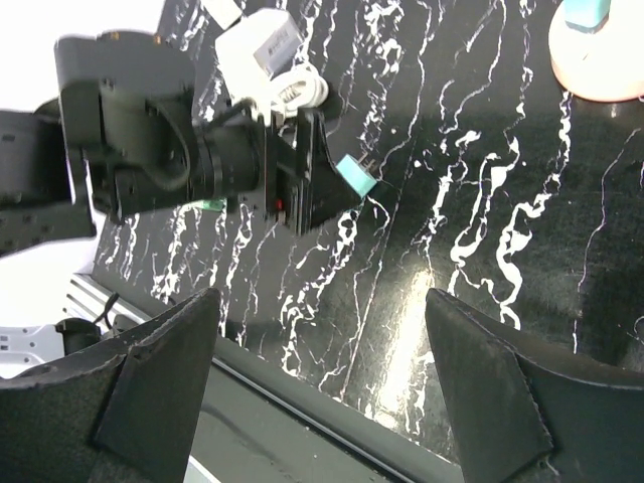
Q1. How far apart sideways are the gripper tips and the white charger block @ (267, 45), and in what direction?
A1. 38 mm to the left

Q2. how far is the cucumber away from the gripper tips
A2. no cucumber in this image

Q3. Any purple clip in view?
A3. no

